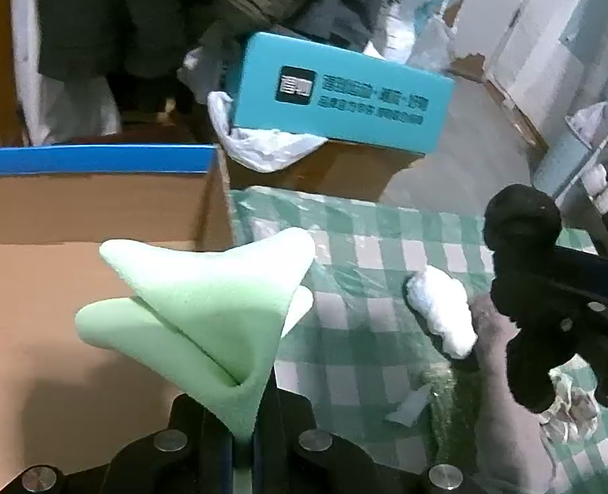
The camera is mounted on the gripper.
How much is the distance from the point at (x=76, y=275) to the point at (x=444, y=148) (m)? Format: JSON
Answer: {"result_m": 1.278}
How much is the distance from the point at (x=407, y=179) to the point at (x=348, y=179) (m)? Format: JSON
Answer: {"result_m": 0.489}
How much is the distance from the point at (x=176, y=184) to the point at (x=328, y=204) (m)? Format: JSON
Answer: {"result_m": 0.175}
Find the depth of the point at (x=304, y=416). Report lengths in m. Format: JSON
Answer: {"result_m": 0.090}
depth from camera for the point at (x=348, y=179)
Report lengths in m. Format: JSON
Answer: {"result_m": 0.729}
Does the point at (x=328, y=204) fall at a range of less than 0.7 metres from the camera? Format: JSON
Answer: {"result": true}
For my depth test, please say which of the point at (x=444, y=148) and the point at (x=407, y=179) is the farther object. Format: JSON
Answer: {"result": "point at (x=444, y=148)"}
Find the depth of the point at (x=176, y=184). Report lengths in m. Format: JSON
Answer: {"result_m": 0.306}
